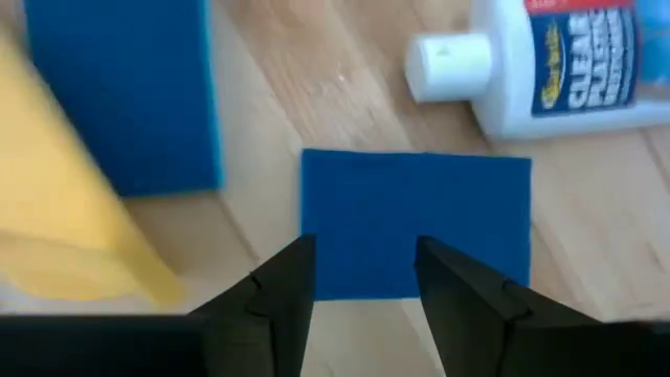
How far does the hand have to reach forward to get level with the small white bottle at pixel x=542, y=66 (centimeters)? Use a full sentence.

Only counting the approach direction, the small white bottle at pixel x=542, y=66 is forward of the fingertip plane by 4.7cm.

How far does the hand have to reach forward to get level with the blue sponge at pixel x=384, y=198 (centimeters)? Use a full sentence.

Only counting the approach direction, the blue sponge at pixel x=384, y=198 is forward of the fingertip plane by 4.3cm.

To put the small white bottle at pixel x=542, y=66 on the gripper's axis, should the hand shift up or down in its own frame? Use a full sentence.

To aim directly at the small white bottle at pixel x=542, y=66, the end effector must shift, in its own frame, up.

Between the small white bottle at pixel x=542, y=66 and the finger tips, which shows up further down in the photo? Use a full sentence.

The finger tips are further down in the photo.

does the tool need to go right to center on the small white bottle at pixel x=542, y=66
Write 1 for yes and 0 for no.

1

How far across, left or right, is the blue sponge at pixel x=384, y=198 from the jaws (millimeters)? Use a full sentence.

The left/right displacement of the blue sponge at pixel x=384, y=198 relative to the tool tip is 11mm right.

